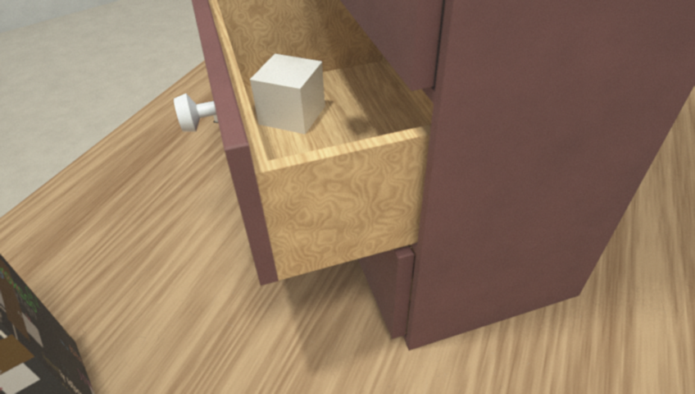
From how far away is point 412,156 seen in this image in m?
0.272

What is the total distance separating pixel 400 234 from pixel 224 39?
0.632 ft

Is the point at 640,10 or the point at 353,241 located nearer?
the point at 640,10

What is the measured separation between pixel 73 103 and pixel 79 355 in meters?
1.914

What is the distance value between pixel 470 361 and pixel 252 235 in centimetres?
23.5

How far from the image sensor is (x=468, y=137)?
0.258 metres

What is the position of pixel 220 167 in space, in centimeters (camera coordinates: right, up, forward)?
(-15.7, 3.6, 59.0)

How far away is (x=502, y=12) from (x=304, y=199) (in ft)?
0.448

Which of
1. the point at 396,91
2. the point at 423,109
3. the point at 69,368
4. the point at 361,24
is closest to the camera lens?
the point at 361,24

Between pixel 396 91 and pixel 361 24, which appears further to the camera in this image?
pixel 396 91

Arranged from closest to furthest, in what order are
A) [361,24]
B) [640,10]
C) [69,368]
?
[640,10]
[361,24]
[69,368]

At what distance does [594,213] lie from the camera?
0.353 m

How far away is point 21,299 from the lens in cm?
32.8

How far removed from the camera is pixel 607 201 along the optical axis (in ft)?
1.140

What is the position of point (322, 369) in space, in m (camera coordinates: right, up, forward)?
(-0.021, -0.145, 0.400)

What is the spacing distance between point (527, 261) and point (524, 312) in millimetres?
85

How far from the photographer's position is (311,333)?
0.425 metres

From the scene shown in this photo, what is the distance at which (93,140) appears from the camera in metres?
1.808

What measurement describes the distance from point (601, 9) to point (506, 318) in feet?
0.933

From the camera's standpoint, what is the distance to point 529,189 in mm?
307

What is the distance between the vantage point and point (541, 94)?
253 mm

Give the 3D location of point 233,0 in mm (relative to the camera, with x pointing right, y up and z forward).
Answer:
(-99, 171, 415)

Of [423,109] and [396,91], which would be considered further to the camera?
[396,91]
